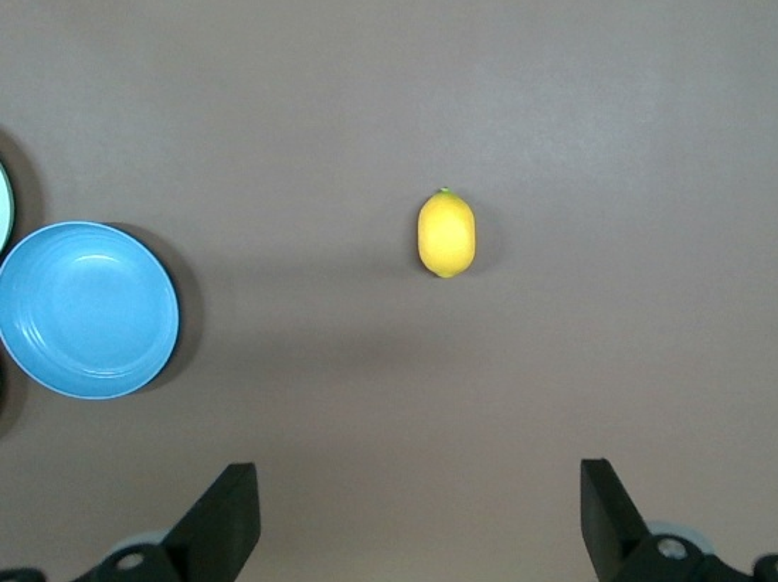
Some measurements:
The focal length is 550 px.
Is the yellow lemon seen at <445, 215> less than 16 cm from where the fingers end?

No.

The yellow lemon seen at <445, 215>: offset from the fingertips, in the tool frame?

0.3 cm to the right, then 6.7 cm up, then 39.3 cm forward.

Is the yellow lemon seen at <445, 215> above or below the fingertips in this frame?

Above.

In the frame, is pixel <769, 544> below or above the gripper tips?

Below.

